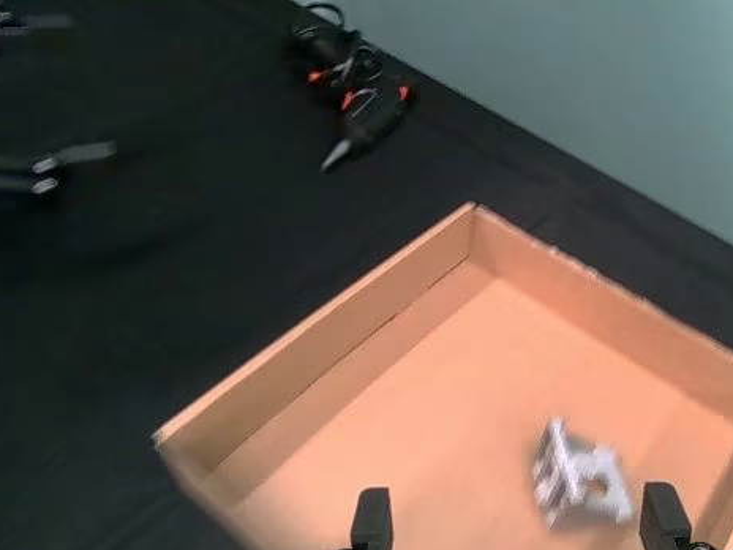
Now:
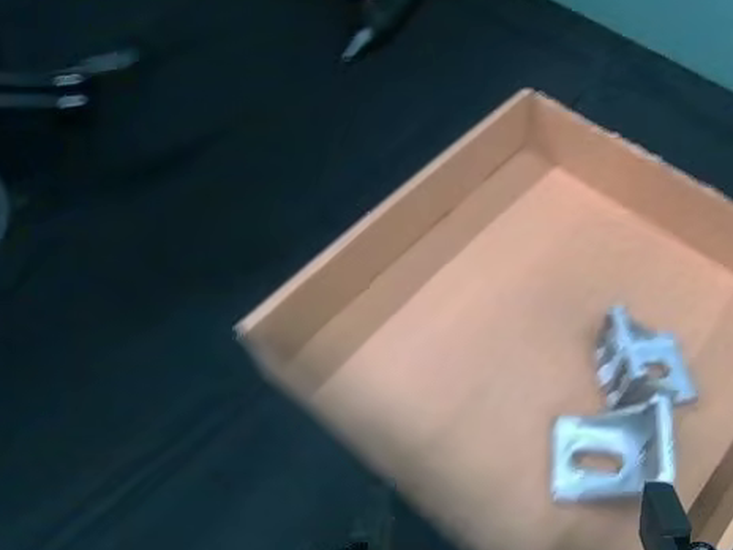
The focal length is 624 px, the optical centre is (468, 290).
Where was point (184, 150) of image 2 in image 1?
[150, 242]
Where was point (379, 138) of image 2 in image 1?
[346, 243]
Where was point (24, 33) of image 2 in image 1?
[11, 124]
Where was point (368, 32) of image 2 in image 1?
[346, 144]
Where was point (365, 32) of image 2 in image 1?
[343, 144]
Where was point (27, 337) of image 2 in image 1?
out of view
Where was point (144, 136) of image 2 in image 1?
[112, 226]
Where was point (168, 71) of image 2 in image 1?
[146, 167]
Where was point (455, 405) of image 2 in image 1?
hidden
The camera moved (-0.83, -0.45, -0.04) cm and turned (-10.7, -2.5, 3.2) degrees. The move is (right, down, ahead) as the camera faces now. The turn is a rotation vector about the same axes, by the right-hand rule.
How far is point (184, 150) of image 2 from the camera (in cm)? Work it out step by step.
Same point in image 1: (150, 242)
Lens distortion: small
With the camera's turn undone = (150, 242) rotated by (10.7, 2.5, -3.2) degrees = (169, 142)
Parallax in x = 169 - 184 = -15 px
Pixels from centre = 169 - 468 = -299 px
Depth = (focal length * move right - pixels from centre * move ahead) / parallax = (624 * (-0.83) - (-299) * (-0.04)) / (-15) = (-517.92 - 11.96) / (-15) = -529.88 / (-15) = 35.3 cm
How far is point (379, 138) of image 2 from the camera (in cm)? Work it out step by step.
Same point in image 1: (346, 243)
Lens distortion: small
With the camera's turn undone = (346, 243) rotated by (10.7, 2.5, -3.2) degrees = (365, 130)
Parallax in x = 365 - 379 = -14 px
Pixels from centre = 365 - 468 = -103 px
Depth = (focal length * move right - pixels from centre * move ahead) / parallax = (624 * (-0.83) - (-103) * (-0.04)) / (-14) = (-517.92 - 4.12) / (-14) = -522.04 / (-14) = 37.3 cm
